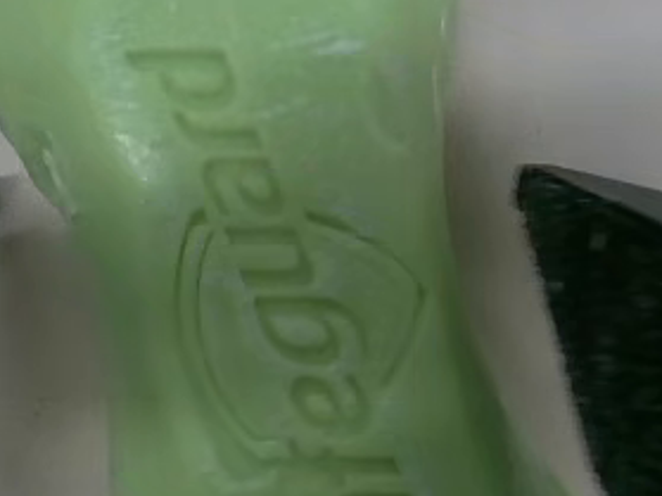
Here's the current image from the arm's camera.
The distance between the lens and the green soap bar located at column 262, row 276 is 8.2 cm.
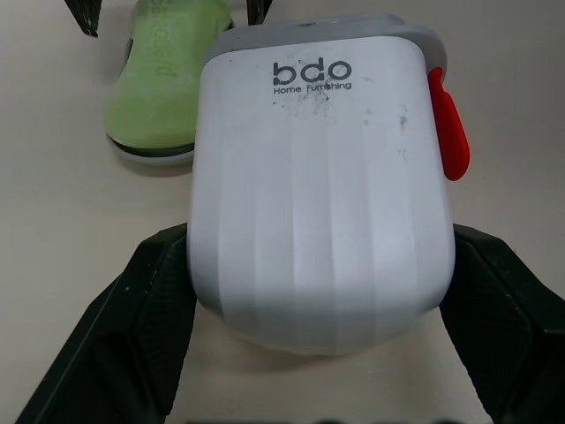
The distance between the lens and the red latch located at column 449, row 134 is 9.4 cm.
